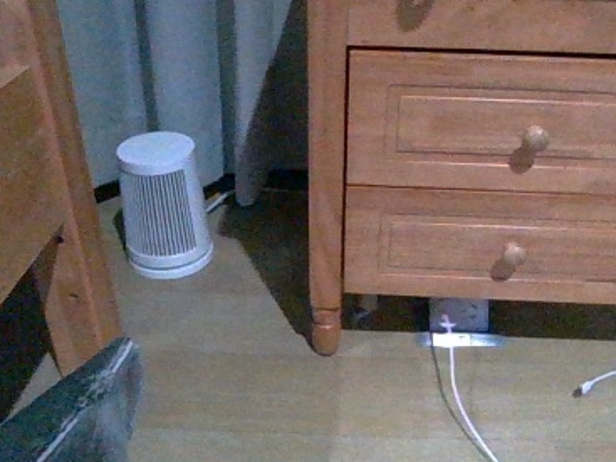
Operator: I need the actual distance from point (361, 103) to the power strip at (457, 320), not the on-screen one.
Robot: 0.354 m
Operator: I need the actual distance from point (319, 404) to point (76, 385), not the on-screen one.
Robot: 0.750 m
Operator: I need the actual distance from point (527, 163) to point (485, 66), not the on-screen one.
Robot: 0.114 m
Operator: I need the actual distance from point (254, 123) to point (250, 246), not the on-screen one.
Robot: 0.199 m
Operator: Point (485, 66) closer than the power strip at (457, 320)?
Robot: yep
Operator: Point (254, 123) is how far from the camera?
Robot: 1.041 m
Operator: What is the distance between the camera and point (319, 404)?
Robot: 0.811 m
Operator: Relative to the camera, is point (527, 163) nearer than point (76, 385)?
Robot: nope
